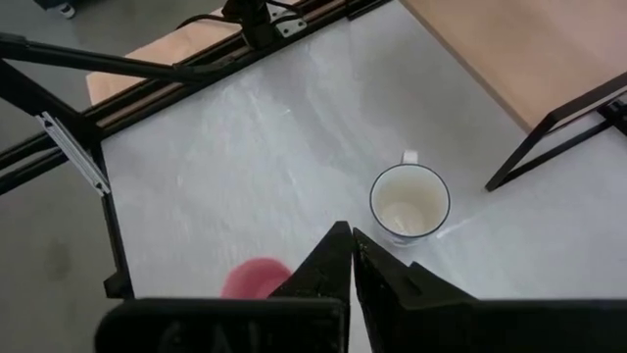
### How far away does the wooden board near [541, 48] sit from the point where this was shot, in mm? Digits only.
339

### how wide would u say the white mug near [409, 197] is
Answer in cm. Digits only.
8.5

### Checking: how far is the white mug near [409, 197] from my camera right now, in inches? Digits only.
13.7

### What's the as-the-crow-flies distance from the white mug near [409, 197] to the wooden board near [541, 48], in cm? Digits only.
21.4

